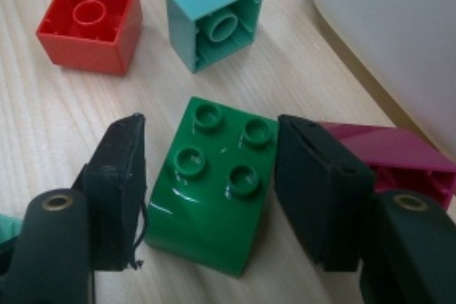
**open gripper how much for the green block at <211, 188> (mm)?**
I'd put it at 32 mm.

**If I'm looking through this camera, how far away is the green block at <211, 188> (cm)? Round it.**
The depth is 10 cm.

